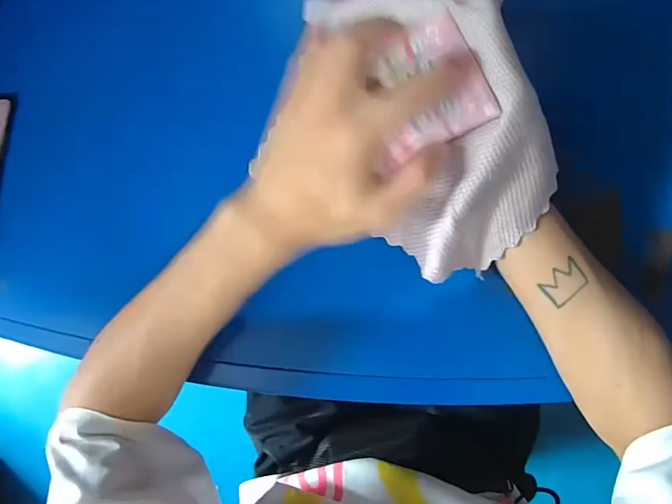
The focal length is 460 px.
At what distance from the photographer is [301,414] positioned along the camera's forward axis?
0.555 meters

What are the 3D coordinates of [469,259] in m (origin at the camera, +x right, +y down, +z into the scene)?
(0.093, 0.006, 0.315)

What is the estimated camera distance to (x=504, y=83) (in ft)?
0.814

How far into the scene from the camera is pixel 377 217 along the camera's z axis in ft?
0.880

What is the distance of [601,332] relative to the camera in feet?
0.850

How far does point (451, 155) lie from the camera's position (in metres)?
0.278

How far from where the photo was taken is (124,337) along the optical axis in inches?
11.27

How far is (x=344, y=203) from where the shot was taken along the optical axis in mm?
263

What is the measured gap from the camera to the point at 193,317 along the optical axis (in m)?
0.272

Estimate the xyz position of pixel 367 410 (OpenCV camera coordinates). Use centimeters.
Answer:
(3.8, 19.8, 55.5)

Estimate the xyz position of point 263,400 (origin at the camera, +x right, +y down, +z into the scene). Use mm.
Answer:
(-95, 196, 581)

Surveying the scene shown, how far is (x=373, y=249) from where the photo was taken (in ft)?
1.114
